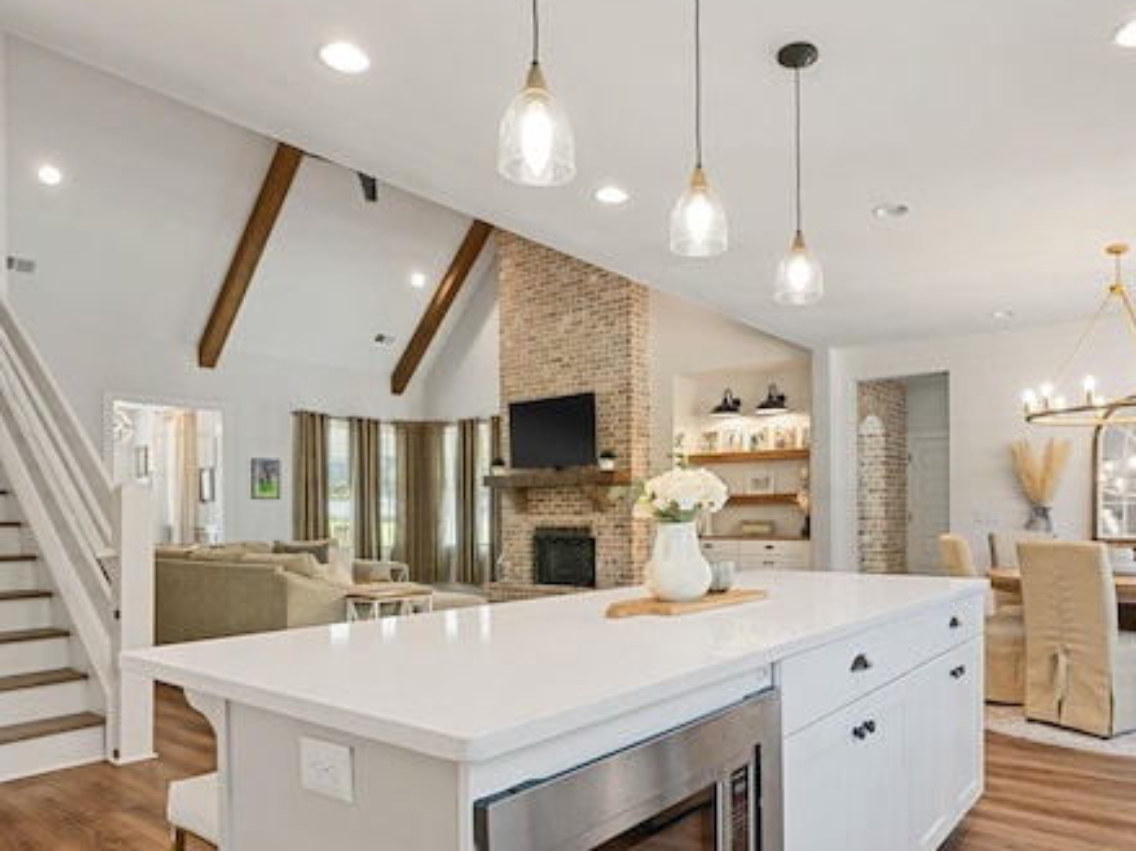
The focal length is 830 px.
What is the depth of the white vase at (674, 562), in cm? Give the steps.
Edge pixels: (678, 522), (678, 602)
True size ≈ 21.3 cm
Size in pixels = 602 - 522 = 80 px
Depth = focal length * true size / size in pixels = 830 * 21.3 / 80 = 221.0 cm
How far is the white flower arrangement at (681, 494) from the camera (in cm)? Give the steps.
Edge pixels: (637, 499), (728, 499)
True size ≈ 23.9 cm
Size in pixels = 728 - 637 = 91 px
Depth = focal length * true size / size in pixels = 830 * 23.9 / 91 = 218.0 cm
